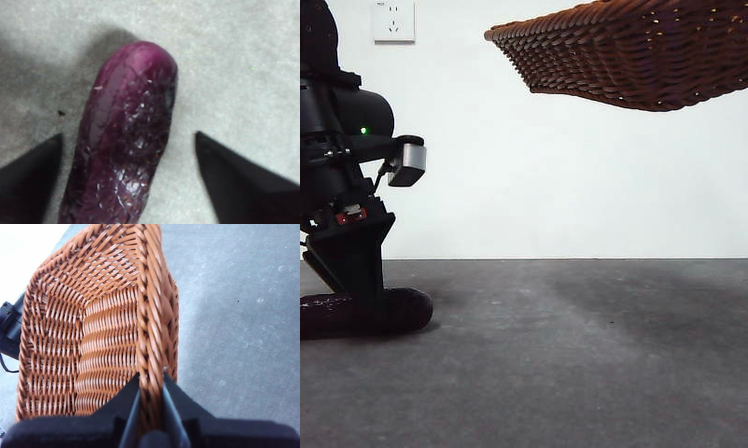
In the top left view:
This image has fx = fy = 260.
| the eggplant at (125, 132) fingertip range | 2.3 centimetres. |
